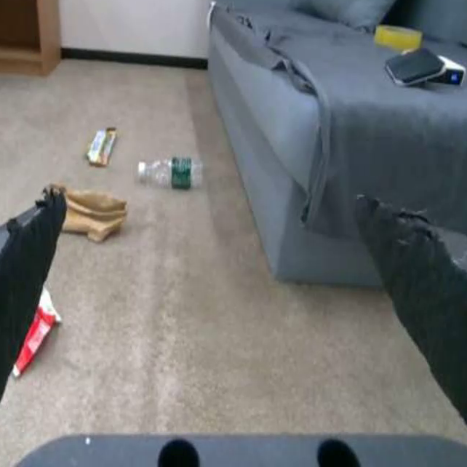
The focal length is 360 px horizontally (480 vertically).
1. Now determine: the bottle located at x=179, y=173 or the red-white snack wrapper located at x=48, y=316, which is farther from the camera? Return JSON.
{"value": "bottle"}
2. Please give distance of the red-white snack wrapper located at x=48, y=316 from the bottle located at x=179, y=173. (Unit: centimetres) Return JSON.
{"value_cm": 48.7}
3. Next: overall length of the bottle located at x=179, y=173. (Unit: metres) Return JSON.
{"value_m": 0.177}
